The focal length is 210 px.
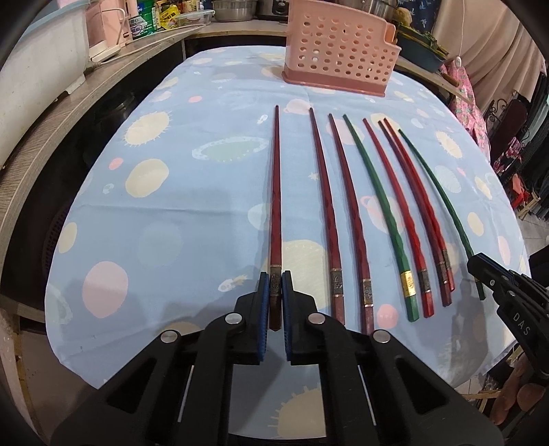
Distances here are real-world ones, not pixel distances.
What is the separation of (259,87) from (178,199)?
0.700 ft

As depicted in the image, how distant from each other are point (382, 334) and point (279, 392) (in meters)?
0.080

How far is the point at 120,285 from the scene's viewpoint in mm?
121

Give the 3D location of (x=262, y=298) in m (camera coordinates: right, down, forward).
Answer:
(-0.006, 0.036, 0.095)

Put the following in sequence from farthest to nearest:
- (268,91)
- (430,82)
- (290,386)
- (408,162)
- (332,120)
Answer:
(430,82) → (268,91) → (332,120) → (408,162) → (290,386)

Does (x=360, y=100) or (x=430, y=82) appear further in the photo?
(x=430, y=82)

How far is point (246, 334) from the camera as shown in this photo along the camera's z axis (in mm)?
73

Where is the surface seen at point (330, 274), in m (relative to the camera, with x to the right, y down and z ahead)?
(0.038, 0.036, 0.140)

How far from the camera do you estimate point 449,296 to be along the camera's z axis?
5.05 inches

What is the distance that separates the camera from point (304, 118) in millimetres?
226

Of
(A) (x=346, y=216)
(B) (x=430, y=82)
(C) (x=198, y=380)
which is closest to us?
(C) (x=198, y=380)

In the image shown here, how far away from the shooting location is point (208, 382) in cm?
4.6

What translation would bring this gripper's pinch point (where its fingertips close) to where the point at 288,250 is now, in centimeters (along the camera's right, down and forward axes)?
(1.0, -1.5, 1.6)

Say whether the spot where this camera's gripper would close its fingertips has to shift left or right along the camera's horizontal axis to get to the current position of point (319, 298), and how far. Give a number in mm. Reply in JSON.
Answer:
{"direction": "right", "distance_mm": 30}

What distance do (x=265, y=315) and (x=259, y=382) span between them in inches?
2.32

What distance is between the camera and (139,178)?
169mm

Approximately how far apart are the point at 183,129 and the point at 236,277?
176 mm

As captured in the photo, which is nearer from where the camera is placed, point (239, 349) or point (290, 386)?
point (239, 349)

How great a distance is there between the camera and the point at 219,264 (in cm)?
13.8

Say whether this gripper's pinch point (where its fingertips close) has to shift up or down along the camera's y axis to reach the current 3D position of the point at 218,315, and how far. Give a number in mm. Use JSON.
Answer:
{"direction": "down", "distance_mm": 24}

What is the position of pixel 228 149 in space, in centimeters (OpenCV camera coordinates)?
(-4.5, -7.1, 19.2)

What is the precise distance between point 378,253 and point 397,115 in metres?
0.254

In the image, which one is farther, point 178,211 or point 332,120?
point 332,120

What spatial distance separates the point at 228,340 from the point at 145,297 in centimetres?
9.1

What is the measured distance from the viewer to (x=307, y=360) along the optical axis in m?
0.066

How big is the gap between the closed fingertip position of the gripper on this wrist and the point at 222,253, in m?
0.040

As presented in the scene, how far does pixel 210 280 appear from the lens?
0.132 metres
